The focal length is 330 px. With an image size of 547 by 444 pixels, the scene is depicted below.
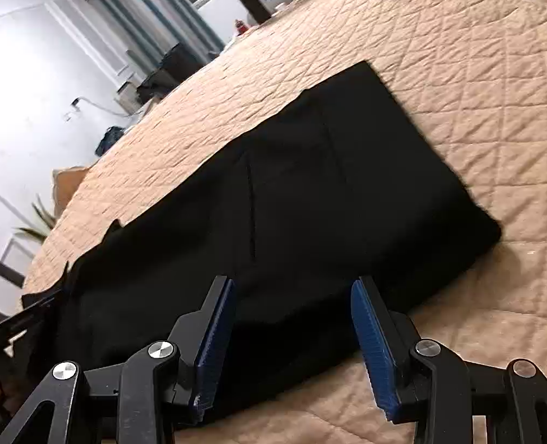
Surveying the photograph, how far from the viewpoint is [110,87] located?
10.300 feet

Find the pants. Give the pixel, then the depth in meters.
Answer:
(304,206), 0.171 meters

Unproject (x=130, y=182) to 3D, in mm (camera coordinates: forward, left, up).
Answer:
(471, 217, 56)

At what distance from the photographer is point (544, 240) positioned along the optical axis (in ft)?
0.328

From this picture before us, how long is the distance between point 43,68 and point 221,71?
276.6cm

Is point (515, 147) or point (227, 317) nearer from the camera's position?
point (227, 317)

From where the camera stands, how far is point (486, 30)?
195mm

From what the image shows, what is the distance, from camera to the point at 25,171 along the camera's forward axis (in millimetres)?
1732

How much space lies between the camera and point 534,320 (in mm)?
88

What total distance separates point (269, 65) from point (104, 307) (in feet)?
1.204

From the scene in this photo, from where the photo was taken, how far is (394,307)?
0.124 metres

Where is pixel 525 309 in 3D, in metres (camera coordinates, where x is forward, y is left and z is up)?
(0.093, -0.090, -0.034)

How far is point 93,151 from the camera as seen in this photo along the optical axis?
2470 mm

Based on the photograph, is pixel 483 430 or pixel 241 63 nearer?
pixel 483 430

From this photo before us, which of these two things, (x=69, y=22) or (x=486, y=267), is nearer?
(x=486, y=267)

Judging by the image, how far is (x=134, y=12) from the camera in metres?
3.463

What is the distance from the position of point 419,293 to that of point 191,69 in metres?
4.231

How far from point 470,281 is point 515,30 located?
0.206 metres
